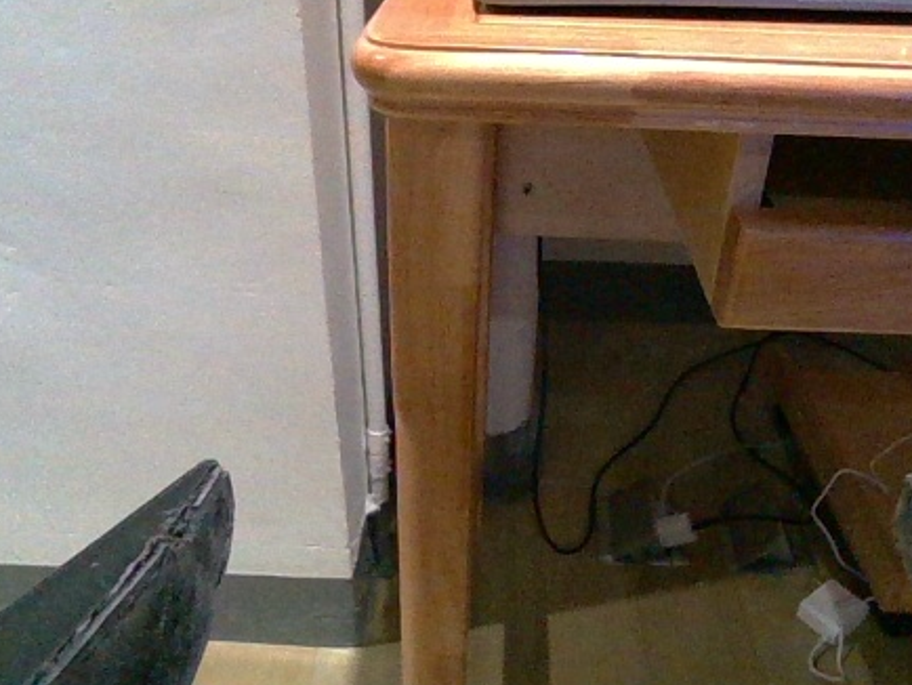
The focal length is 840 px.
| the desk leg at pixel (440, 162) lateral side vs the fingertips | left |
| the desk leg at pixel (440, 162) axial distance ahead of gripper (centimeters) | 22.6 |
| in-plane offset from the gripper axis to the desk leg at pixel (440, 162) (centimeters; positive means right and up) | (-2.7, -3.6) |
